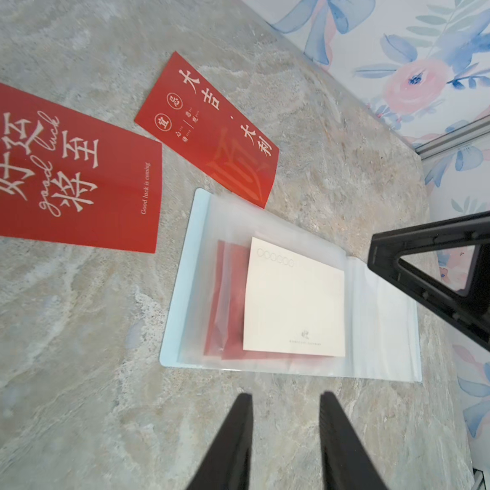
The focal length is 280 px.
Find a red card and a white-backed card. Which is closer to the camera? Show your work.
Red card: at (2, 164), depth ≈ 16.8 cm
White-backed card: at (294, 288), depth ≈ 28.4 cm
Depths: 16.8 < 28.4
Closer to the camera: red card
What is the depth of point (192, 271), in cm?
24.3
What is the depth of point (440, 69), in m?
0.524
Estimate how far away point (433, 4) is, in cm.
41.2
